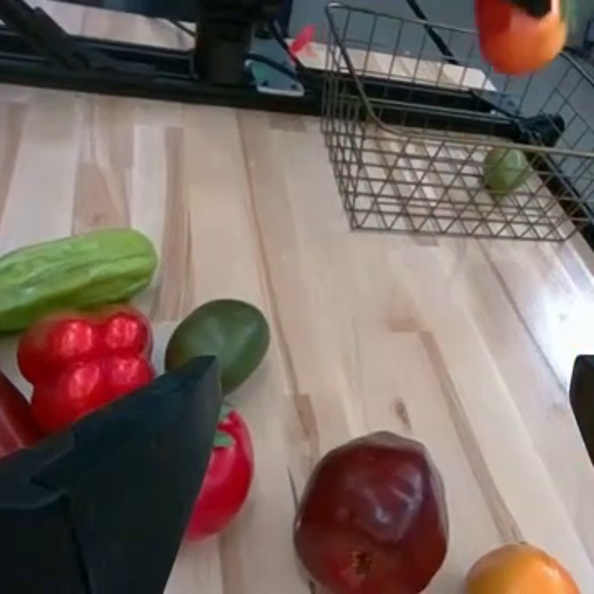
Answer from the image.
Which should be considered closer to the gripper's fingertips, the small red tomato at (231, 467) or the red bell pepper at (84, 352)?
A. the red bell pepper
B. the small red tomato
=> B.
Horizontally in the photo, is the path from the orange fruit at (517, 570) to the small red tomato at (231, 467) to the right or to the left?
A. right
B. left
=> B.
